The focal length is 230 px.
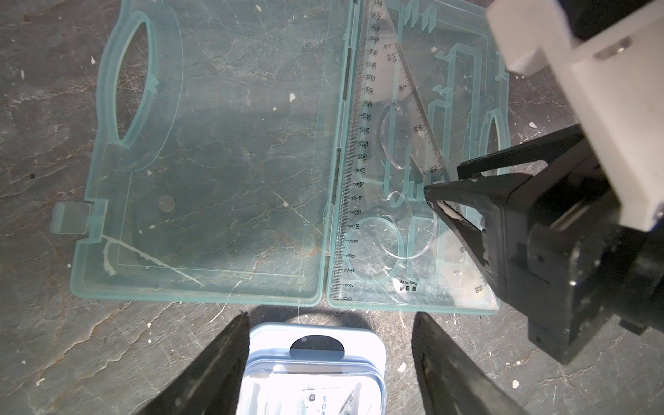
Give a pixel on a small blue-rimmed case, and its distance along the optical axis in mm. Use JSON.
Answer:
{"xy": [316, 370], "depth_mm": 152}

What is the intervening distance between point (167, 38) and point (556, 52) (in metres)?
0.222

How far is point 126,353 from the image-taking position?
0.150 metres

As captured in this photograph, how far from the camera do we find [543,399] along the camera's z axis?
8.32 inches

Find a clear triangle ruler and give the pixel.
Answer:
(388, 107)

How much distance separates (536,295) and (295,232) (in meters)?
0.139

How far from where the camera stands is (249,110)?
0.176 meters

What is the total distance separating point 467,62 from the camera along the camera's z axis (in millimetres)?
218

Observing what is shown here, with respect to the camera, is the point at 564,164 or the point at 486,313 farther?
the point at 486,313

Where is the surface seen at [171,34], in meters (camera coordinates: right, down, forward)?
(-0.116, -0.112, 0.168)

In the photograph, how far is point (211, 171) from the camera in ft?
0.549

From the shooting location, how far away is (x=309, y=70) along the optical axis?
18.7 centimetres

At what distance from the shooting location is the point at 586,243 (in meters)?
0.078

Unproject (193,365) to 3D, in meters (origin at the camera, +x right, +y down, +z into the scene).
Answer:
(-0.040, 0.045, 0.067)

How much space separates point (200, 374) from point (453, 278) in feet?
0.649

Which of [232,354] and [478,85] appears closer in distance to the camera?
[232,354]

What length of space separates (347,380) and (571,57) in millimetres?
187

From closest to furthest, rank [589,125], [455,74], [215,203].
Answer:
[589,125]
[215,203]
[455,74]

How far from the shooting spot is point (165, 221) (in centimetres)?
16.0
